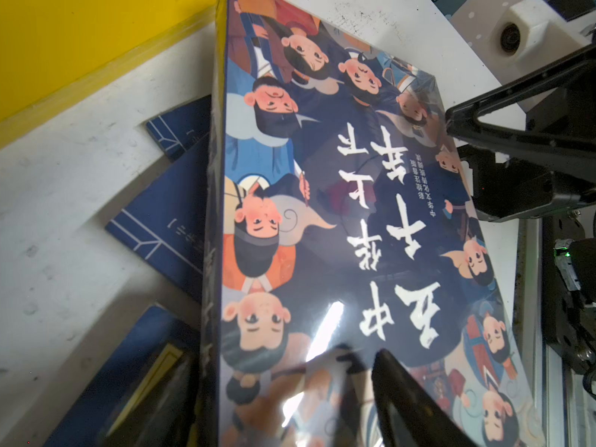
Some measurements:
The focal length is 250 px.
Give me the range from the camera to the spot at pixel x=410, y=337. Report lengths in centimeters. 11.6
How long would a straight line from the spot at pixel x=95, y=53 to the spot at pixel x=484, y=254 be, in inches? 9.6
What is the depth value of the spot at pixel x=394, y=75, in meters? 0.185
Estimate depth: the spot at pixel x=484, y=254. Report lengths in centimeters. 16.5
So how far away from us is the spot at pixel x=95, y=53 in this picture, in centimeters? 11.9
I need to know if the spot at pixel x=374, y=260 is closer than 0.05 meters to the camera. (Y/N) N.
